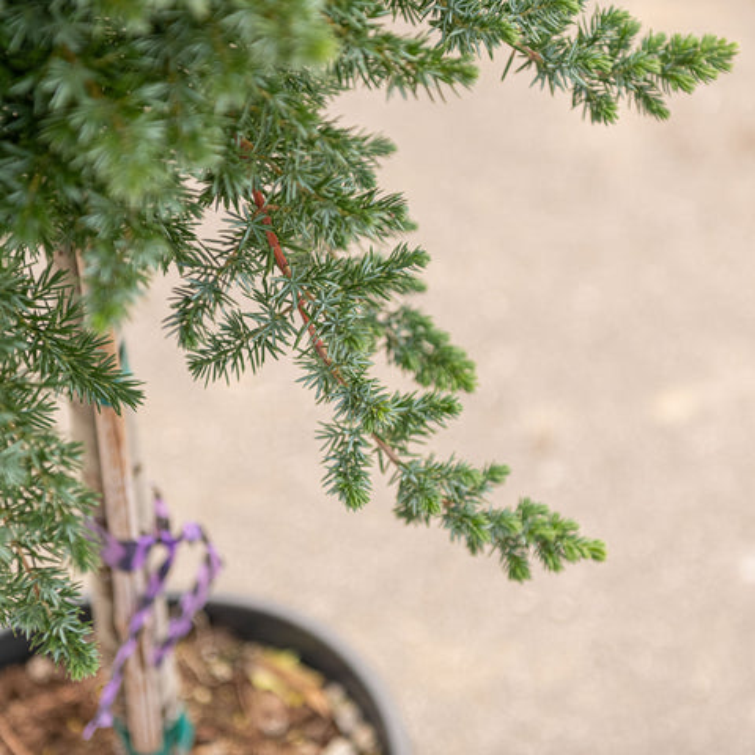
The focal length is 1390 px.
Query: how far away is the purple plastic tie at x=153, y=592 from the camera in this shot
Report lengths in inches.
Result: Somewhere near 27.5 inches.
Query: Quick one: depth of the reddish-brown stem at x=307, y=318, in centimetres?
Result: The reddish-brown stem at x=307, y=318 sits about 52.3 centimetres away.
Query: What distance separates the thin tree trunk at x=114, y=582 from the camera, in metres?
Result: Its depth is about 0.697 metres.
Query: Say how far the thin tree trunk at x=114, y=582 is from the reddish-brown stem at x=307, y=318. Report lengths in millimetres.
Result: 239 millimetres
